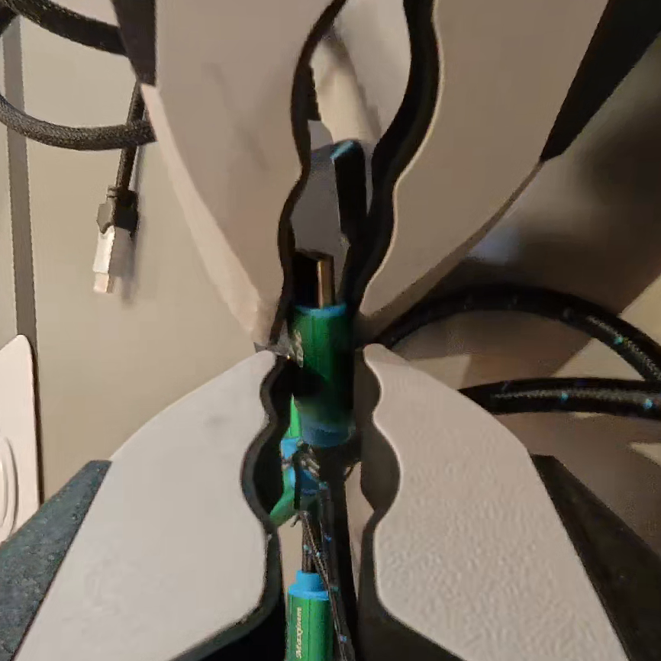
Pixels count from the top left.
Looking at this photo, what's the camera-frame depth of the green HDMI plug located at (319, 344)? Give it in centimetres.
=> Roughly 12.5 cm from the viewpoint.
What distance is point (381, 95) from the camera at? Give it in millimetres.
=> 209 mm or so.
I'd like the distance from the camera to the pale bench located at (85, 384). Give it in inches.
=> Roughly 15.0 in from the viewpoint.
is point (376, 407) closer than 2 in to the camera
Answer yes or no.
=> No
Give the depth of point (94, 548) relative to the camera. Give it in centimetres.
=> Approximately 7.6 cm.
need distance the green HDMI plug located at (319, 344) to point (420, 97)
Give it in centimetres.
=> Straight line: 4.8 cm.
